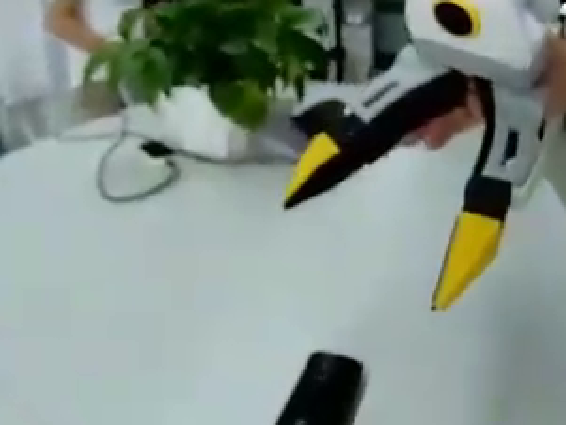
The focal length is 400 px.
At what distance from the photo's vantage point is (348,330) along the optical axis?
0.965ft

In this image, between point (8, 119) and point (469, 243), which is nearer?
point (469, 243)

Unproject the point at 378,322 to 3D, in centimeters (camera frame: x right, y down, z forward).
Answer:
(7.6, 8.6, 30.0)

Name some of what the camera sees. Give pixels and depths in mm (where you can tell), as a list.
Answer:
- looped cable (134, 168)
- potted green plant (213, 55): 514 mm

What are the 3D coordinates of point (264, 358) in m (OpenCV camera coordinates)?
(-0.013, 0.103, 0.270)

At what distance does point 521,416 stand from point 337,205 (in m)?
0.329

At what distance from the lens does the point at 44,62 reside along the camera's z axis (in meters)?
1.867

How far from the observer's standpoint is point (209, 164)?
63.9 centimetres

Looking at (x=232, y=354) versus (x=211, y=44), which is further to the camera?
(x=211, y=44)

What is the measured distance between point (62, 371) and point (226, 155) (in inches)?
16.86

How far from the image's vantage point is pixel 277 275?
0.362 m

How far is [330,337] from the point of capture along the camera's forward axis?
28.8 cm

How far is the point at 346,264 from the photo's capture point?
37.4 centimetres

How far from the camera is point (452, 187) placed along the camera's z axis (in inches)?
21.22

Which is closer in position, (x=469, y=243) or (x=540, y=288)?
(x=469, y=243)

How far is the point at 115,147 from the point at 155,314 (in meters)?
0.562

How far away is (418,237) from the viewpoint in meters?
0.415

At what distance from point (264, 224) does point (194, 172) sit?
216 mm
